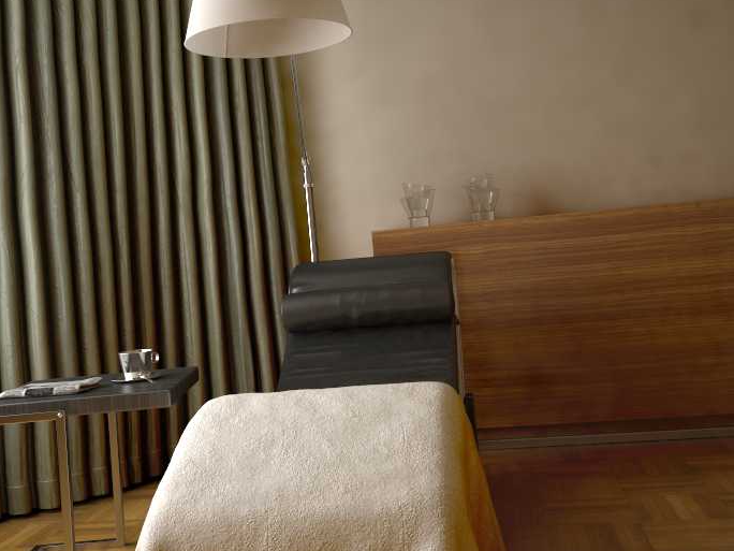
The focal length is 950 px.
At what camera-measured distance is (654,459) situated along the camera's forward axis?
11.5 ft

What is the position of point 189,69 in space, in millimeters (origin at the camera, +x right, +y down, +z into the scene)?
(-746, -863, 3891)

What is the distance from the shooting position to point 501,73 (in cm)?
422

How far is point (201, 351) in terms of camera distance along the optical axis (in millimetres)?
3901

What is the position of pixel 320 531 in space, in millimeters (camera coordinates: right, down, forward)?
(-87, 465, 1803)

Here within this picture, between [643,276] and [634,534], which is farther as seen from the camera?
[643,276]

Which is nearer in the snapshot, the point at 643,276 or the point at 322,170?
the point at 643,276

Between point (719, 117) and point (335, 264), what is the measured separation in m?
1.91

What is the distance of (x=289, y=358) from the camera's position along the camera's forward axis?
313cm

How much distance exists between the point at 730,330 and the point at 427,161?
4.69ft

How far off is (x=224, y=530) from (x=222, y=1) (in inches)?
49.0

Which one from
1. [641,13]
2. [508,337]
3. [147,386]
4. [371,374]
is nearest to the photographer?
[147,386]

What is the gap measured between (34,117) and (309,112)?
4.31ft

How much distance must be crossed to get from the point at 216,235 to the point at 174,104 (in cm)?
58

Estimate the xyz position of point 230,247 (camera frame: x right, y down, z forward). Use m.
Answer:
(-0.57, -0.12, 3.97)

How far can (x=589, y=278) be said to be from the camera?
149 inches

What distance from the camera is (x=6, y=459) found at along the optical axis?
3372 mm

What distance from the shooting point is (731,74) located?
13.5 feet

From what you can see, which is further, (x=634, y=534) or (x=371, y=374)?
(x=371, y=374)

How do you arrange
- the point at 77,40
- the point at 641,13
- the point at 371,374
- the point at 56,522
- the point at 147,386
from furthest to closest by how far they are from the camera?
the point at 641,13, the point at 77,40, the point at 56,522, the point at 371,374, the point at 147,386

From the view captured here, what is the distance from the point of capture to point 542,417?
383 centimetres

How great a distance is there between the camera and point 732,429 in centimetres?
375

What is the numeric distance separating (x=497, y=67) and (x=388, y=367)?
70.5 inches
